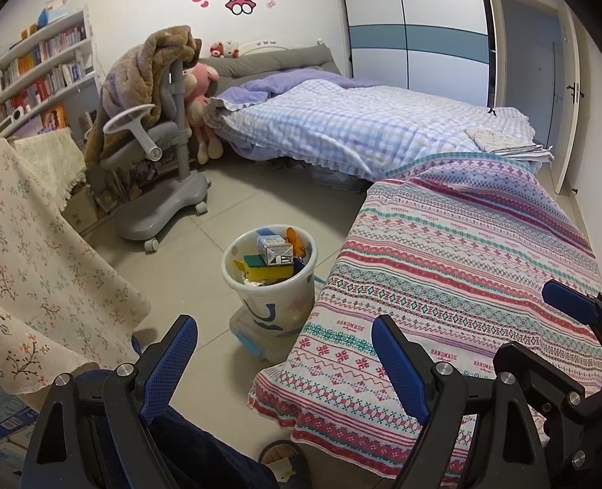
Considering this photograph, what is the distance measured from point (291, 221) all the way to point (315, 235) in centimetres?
14.2

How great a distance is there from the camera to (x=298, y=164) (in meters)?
1.406

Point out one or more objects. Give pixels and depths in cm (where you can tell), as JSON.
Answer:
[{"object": "grey wheeled chair", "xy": [183, 157], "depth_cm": 124.3}, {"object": "white trash bin", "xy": [271, 297], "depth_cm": 42.0}, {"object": "floral cloth", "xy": [30, 261]}, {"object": "patterned cloth", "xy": [456, 281], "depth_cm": 35.8}, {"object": "small carton", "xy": [276, 249], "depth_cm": 43.6}, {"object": "bed", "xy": [354, 127], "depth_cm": 77.9}]

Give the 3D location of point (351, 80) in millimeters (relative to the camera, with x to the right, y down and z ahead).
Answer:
(419, -1306, 1664)

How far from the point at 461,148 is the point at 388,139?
9.29 inches

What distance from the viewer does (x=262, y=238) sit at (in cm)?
48.3

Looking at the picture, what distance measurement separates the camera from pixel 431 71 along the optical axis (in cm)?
175.3

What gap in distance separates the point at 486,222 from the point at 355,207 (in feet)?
2.202

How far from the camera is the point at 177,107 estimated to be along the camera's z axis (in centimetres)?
109.0

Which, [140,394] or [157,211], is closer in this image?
[140,394]

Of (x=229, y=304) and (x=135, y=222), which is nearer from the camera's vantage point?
(x=229, y=304)

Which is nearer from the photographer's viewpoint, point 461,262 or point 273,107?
point 461,262

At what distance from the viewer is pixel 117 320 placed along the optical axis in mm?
532

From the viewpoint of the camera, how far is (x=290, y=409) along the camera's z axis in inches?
10.38

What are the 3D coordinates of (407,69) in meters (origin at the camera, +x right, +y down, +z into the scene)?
(1.111, -1.780, 1.919)

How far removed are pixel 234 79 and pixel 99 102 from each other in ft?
3.425

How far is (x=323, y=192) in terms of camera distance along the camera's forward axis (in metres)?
1.224

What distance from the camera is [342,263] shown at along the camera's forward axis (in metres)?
0.429
